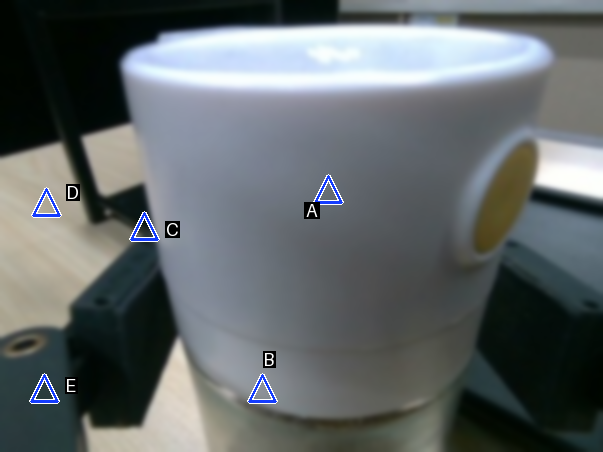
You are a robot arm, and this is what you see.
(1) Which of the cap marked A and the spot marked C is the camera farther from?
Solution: The spot marked C, by depth.
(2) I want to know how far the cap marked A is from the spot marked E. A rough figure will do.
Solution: About 4 centimeters apart.
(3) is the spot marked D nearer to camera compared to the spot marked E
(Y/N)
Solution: N
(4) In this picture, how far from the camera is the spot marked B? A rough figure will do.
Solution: That's 6 centimeters.
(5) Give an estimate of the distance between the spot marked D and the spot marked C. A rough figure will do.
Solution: Estimated: 13 centimeters.
